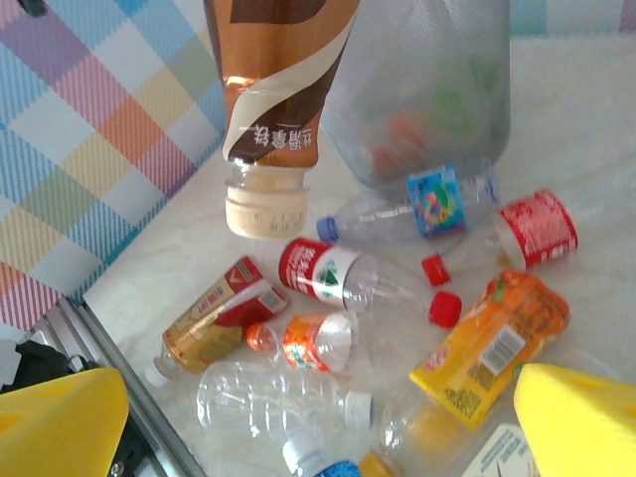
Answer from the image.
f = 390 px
Tell me the name of whichever is closer to the gripper's fingertips, the orange bottle at (492, 343) or the blue-label bottle at (429, 204). -> orange bottle
To get to the small orange-label bottle at (303, 343) in this view, which way must the orange bottle at (492, 343) slide, left or right? -> left
Taking the red-and-white-label bottle at (328, 271) as the fixed target, in which direction, right or left, must the blue-label bottle at (429, 204) travel within the frame? -> left
